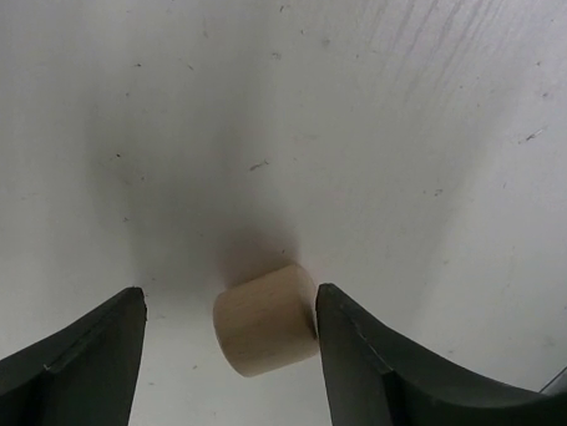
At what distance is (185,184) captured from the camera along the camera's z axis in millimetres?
144

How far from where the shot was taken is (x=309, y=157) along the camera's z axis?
143 mm

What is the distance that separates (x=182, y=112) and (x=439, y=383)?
0.092 metres

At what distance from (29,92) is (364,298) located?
12.7 cm

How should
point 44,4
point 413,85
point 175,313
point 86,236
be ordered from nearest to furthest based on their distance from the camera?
point 44,4 → point 413,85 → point 86,236 → point 175,313

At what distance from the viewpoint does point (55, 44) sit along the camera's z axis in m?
0.117

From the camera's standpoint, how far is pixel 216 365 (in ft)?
0.648

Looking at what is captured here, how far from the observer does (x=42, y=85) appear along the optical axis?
123 millimetres

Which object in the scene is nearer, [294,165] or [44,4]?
[44,4]

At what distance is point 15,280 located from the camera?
0.529ft

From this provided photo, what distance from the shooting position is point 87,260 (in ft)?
0.521

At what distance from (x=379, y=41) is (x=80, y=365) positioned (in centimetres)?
10.1

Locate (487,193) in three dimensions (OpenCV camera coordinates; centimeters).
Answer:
(6.3, -0.6, 15.6)

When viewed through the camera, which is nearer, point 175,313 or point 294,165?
point 294,165

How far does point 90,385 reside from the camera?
93 millimetres

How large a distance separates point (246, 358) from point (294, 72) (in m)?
0.084

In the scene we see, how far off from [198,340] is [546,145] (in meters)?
0.135

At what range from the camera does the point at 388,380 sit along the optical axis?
0.255 feet

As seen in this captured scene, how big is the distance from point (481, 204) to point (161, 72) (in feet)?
0.342

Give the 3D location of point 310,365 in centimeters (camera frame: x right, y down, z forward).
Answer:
(1.1, 6.3, 20.2)

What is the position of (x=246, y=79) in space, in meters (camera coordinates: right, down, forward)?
(-0.010, -0.034, 0.127)

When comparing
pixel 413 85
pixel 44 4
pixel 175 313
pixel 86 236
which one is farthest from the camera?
pixel 175 313

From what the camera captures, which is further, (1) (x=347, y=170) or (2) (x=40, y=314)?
(2) (x=40, y=314)
